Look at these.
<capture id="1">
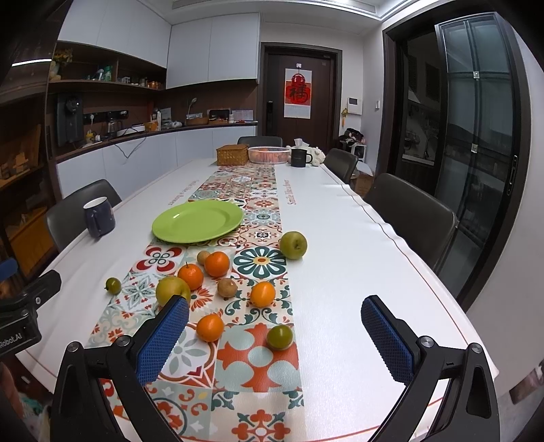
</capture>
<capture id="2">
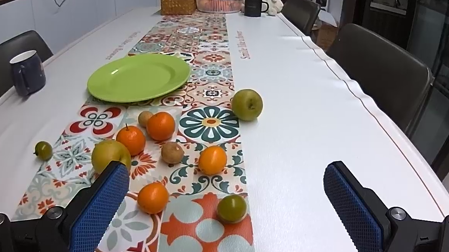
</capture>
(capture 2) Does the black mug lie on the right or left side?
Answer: left
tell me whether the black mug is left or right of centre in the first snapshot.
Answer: left
